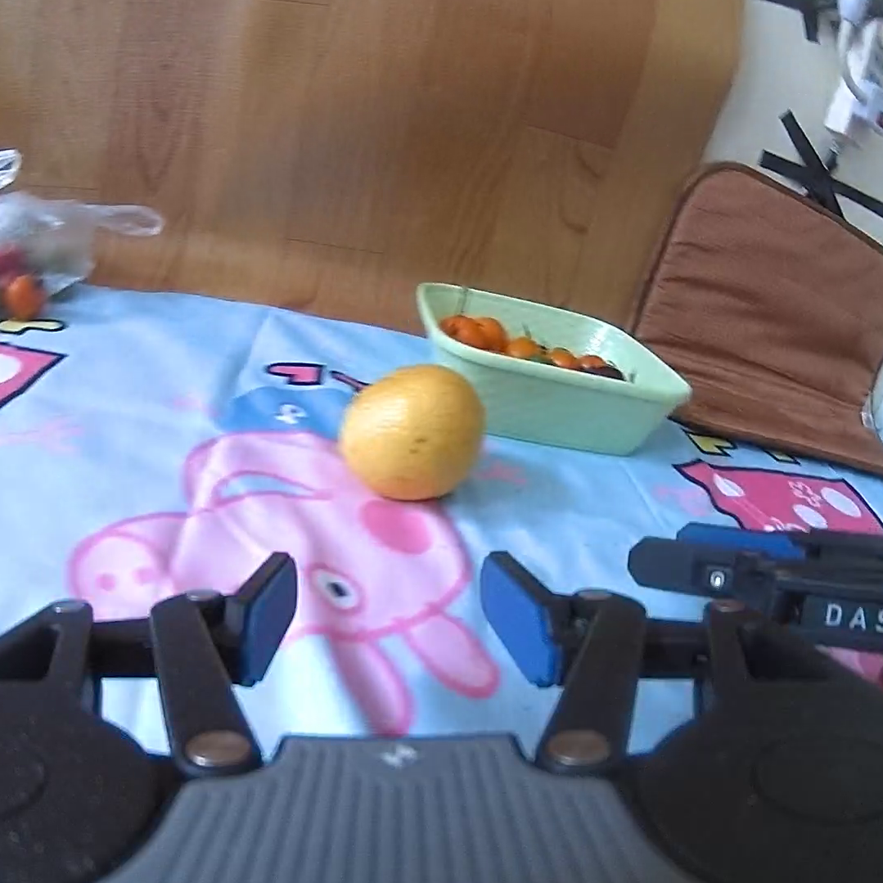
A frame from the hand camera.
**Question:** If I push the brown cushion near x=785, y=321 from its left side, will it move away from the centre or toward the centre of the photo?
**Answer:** away from the centre

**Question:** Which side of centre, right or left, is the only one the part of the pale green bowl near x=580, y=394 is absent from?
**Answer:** left

